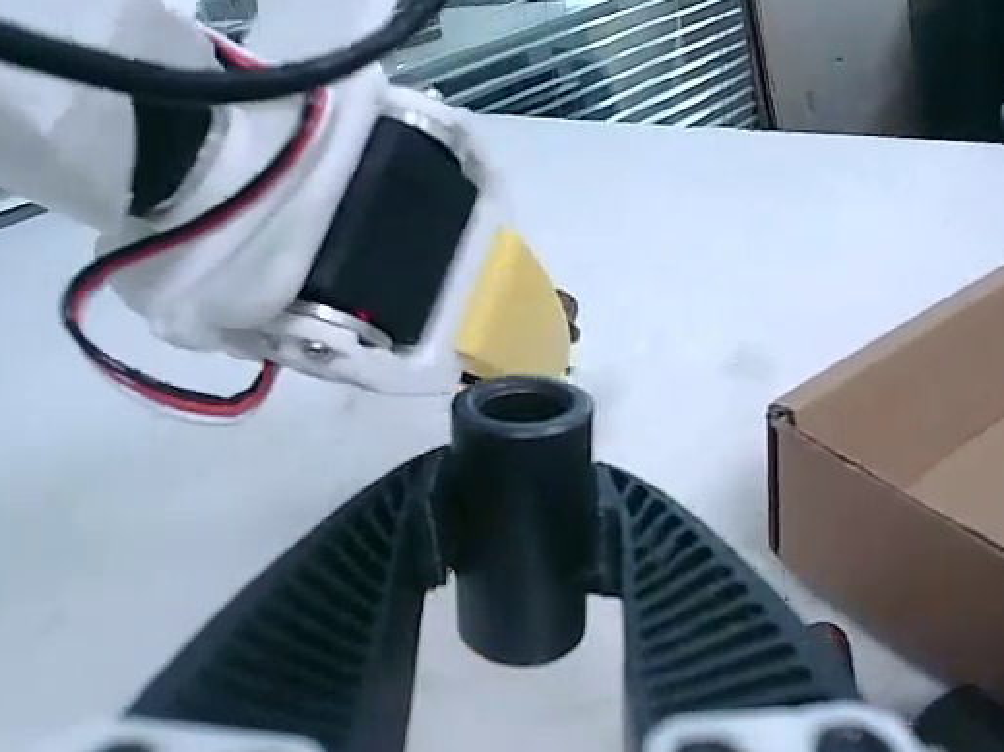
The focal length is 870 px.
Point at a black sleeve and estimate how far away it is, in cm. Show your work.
Pixel: (520, 537)
Edge pixels: (518, 376), (518, 665)
Span in the image = 665 − 376 = 289 px
True span ≈ 4.3 cm
Depth = focal length × true span ÷ span in the image = 870 × 4.3 ÷ 289 = 12.9 cm
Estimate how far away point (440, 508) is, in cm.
12.2
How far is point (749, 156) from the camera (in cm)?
46.2
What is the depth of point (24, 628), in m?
0.224
